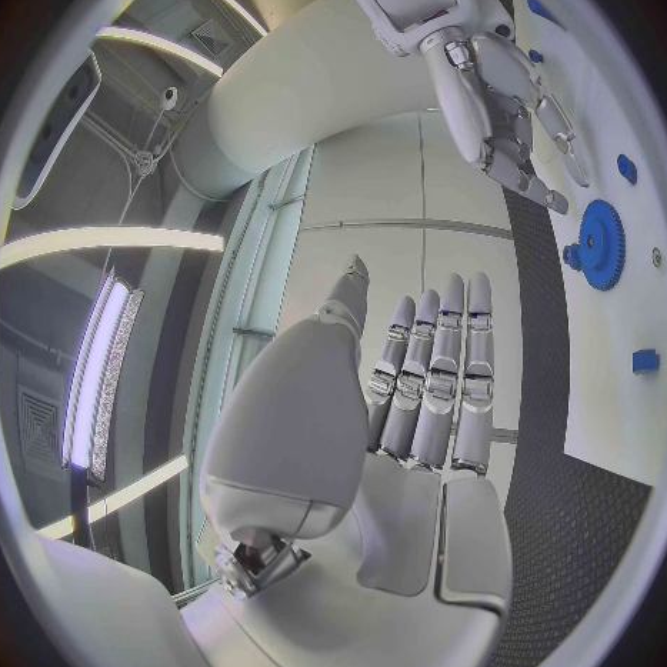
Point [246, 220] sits six feet from the camera.
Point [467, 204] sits three feet from the camera.
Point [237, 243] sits six feet from the camera.
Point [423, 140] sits three feet from the camera.
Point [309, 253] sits four feet from the camera.
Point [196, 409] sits five feet from the camera.
